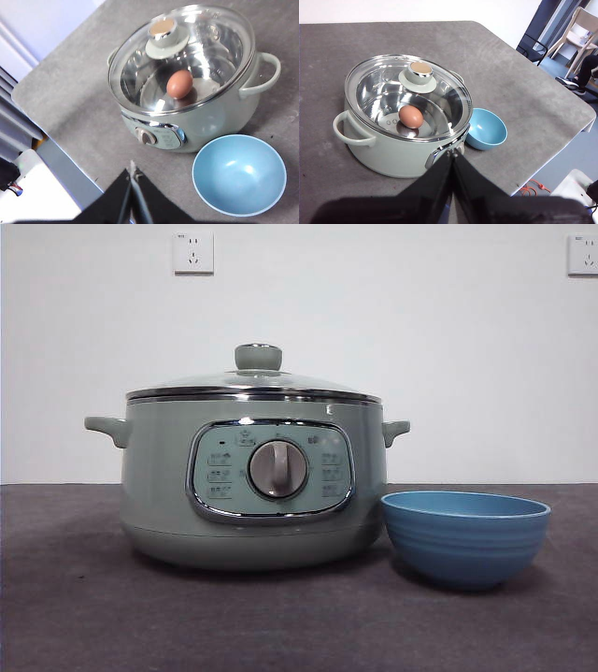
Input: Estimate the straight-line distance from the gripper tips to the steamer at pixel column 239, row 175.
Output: roughly 0.295 meters
